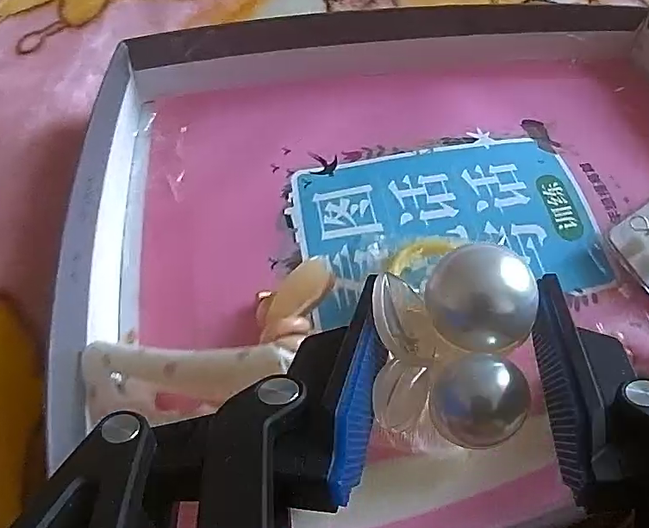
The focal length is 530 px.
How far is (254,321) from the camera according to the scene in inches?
7.62

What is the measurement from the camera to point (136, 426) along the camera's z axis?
81 mm

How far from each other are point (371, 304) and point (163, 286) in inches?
4.68

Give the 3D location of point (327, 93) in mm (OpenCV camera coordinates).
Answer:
(0, -84, 255)

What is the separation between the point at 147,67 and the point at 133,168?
0.174ft

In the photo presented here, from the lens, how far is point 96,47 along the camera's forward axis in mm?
287

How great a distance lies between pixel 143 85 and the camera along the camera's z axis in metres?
0.25

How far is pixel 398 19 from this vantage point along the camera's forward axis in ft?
0.80

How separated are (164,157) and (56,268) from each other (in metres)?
0.09

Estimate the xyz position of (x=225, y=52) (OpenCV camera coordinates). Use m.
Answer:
(-0.052, -0.100, 0.245)

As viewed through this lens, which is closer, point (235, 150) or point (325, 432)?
point (325, 432)

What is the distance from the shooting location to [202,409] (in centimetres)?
14.3

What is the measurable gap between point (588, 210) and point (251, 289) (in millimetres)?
144

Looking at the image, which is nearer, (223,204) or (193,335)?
(193,335)

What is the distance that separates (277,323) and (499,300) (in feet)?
0.29

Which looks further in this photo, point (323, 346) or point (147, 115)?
point (147, 115)

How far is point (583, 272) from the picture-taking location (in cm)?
19.5

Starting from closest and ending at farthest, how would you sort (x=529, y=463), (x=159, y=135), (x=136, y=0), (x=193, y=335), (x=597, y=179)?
(x=529, y=463) → (x=193, y=335) → (x=597, y=179) → (x=159, y=135) → (x=136, y=0)

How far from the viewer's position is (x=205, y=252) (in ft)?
0.69

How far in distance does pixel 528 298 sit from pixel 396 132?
15.6 centimetres

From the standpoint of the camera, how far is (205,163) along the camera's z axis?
0.23 m

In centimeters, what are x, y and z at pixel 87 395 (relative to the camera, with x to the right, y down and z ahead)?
(-7.8, 4.4, 15.6)

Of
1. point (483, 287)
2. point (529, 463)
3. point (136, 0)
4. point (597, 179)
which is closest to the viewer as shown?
point (483, 287)
